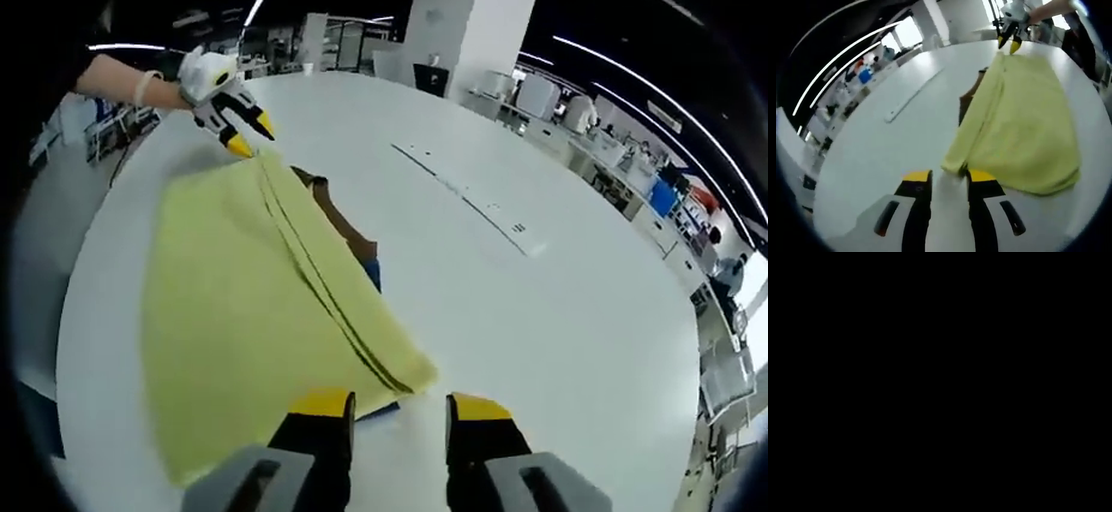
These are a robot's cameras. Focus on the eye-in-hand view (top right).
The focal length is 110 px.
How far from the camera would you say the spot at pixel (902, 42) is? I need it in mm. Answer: 3971
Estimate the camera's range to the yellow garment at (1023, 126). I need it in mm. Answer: 128
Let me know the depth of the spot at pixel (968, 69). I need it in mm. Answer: 301
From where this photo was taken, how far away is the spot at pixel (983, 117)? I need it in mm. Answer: 158
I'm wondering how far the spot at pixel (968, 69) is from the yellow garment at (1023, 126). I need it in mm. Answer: 243
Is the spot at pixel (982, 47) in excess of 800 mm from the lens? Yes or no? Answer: No
